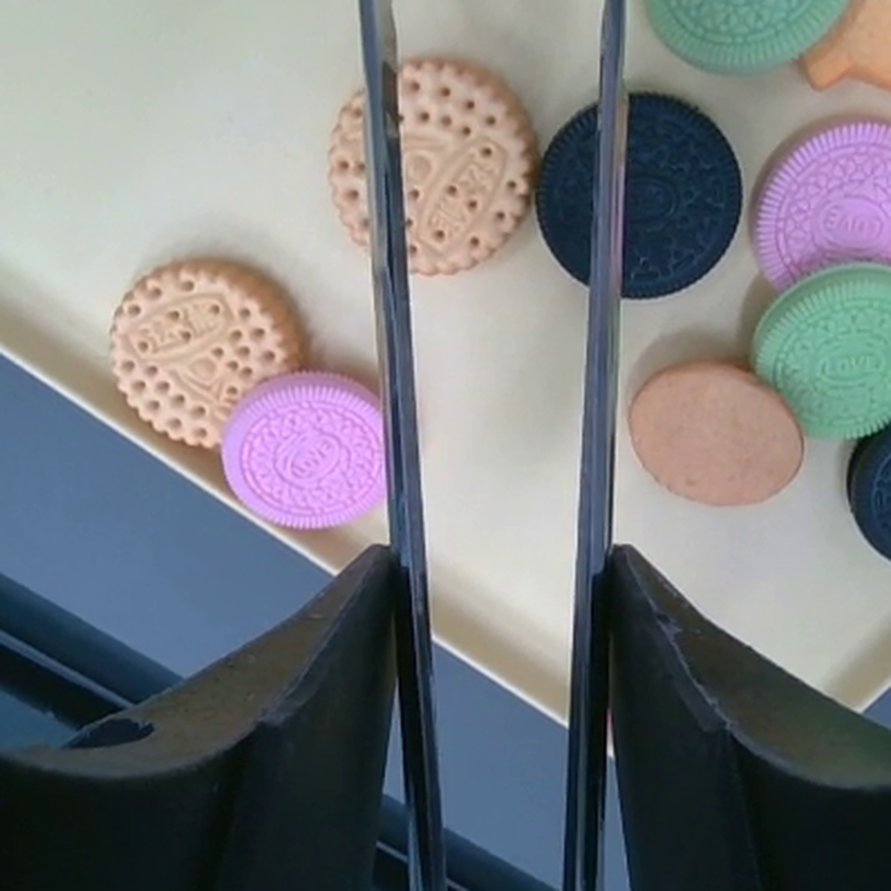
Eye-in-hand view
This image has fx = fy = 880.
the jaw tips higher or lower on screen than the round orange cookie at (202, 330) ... lower
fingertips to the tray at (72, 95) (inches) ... 6.2
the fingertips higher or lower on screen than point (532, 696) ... higher
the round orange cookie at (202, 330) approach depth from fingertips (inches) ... 3.2
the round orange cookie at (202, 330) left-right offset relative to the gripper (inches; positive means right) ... -3.0
